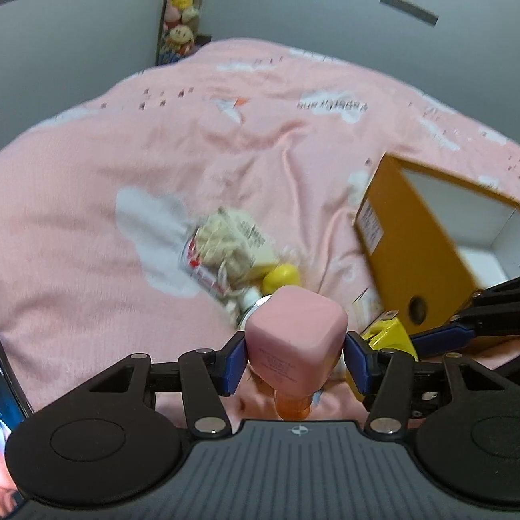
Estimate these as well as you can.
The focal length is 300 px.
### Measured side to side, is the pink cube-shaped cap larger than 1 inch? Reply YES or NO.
YES.

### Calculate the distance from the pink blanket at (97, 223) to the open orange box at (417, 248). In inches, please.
10.6 inches.

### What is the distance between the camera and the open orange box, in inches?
10.6 inches.

